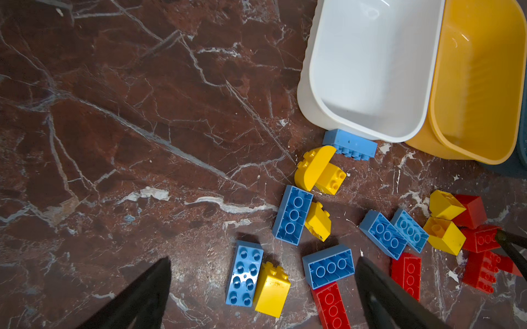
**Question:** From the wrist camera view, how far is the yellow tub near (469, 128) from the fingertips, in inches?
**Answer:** 16.9in

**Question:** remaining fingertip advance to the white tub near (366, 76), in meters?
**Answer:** 0.253m

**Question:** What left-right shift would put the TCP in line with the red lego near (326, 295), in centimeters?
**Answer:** 8.6cm to the right

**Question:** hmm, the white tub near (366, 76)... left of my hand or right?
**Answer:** right

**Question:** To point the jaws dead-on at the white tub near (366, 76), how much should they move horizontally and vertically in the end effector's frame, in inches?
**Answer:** 6.6in to the right / 2.9in up

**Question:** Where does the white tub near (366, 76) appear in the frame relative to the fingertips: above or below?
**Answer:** above

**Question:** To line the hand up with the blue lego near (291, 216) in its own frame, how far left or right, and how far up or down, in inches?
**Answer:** 1.6in to the right / 3.1in down

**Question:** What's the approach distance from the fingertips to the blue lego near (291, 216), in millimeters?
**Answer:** 125mm

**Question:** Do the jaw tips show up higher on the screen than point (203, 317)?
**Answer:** yes

